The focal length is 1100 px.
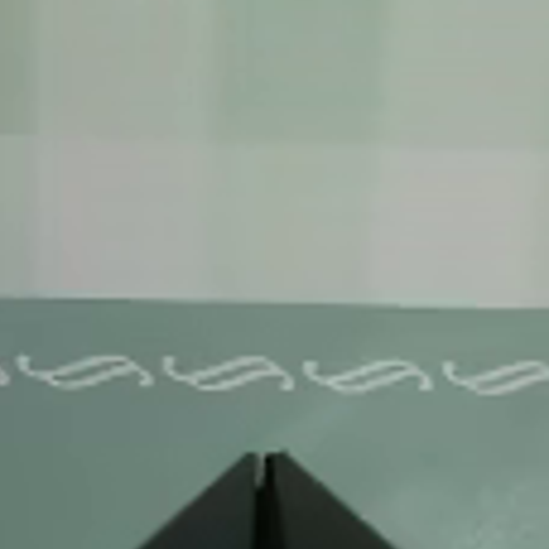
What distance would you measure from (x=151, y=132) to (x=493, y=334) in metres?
0.107

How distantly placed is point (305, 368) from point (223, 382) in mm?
22

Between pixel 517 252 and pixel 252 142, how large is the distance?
7.7 cm

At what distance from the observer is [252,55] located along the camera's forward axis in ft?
0.894

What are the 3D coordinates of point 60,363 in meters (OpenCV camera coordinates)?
(-0.057, 0.024, 0.292)

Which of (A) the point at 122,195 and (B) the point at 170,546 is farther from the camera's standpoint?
(A) the point at 122,195

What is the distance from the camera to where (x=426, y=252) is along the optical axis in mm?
292

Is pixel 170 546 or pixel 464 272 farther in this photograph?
pixel 464 272

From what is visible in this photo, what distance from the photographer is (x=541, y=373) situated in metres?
0.305

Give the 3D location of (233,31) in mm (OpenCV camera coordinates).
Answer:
(-10, -60, 270)

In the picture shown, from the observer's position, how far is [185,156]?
279 millimetres

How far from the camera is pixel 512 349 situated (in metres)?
0.302

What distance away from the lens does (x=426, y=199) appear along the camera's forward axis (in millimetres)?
288

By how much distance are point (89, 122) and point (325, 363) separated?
3.52 inches

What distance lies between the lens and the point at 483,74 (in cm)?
27.9

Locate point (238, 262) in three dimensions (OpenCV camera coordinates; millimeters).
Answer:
(-9, -3, 288)

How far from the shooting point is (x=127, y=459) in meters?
0.301

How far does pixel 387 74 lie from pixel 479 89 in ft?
0.078

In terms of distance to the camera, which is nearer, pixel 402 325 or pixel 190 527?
pixel 190 527

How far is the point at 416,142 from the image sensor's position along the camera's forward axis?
0.283m

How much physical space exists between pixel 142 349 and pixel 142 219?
0.117 feet
